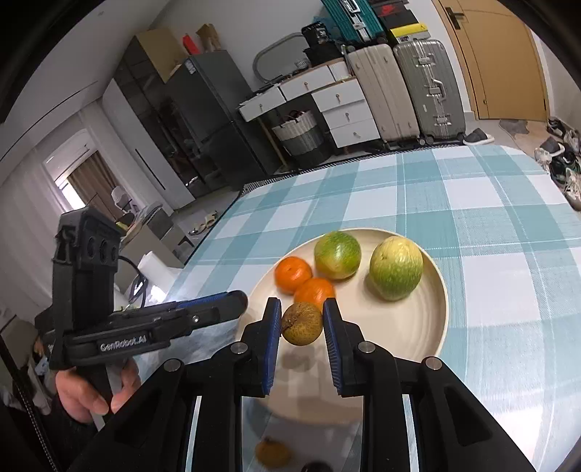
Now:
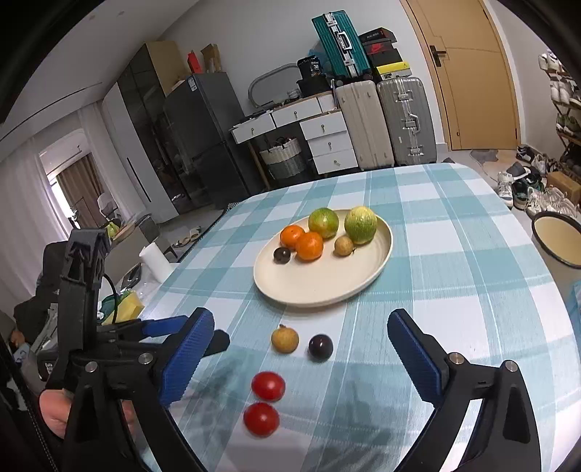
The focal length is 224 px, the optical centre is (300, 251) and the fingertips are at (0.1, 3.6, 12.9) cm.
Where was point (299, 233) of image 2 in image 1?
[300, 272]
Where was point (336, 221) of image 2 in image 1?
[356, 256]
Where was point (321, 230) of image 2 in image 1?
[333, 273]
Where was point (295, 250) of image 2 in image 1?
[294, 301]
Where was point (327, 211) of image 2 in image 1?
[342, 239]
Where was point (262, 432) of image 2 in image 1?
out of view
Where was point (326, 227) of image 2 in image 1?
[341, 269]
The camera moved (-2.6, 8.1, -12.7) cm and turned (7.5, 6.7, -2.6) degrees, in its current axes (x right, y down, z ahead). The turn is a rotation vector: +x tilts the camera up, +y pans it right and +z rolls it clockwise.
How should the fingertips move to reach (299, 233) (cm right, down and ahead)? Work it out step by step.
Same point in image 1: (300, 272)
Lens distortion: small
Without the rotation = (300, 272) rotated by (-7.5, -6.7, 2.6) degrees = (272, 302)
Shift in y = 302 - 233 = 69 px
Pixels from centre = 302 - 251 = 51 px
Depth = (focal length * move down - pixels from centre * move ahead) / shift = (224 * 8.1 - 51 * (-12.7)) / 69 = (1814.4 - (-647.7)) / 69 = 2462.1 / 69 = 35.7 cm
Right of the camera: about -0.3 cm
Down from the camera: about -2.8 cm
Offset = (right, down, depth) - fingertips = (-0.3, -2.8, 35.7) - (0.1, 3.6, 12.9) = (-0.4, -6.4, 22.8) cm
Between the fingers? no
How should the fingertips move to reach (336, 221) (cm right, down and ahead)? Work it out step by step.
Same point in image 1: (356, 256)
Lens distortion: small
Without the rotation = (356, 256) rotated by (-7.5, -6.7, 2.6) degrees = (328, 287)
Shift in y = 287 - 221 = 66 px
Pixels from centre = 287 - 251 = 36 px
Depth = (focal length * move down - pixels from centre * move ahead) / shift = (224 * 8.1 - 36 * (-12.7)) / 66 = (1814.4 - (-457.2)) / 66 = 2271.6 / 66 = 34.4 cm
Right of the camera = (x - centre x) * depth / focal length = (336 - 300) * 34.4 / 224 = 5.5 cm
Down from the camera = (y - centre y) * depth / focal length = (221 - 251) * 34.4 / 224 = -4.6 cm
Offset = (right, down, depth) - fingertips = (5.5, -4.6, 34.4) - (0.1, 3.6, 12.9) = (5.4, -8.2, 21.5) cm
Between the fingers? no
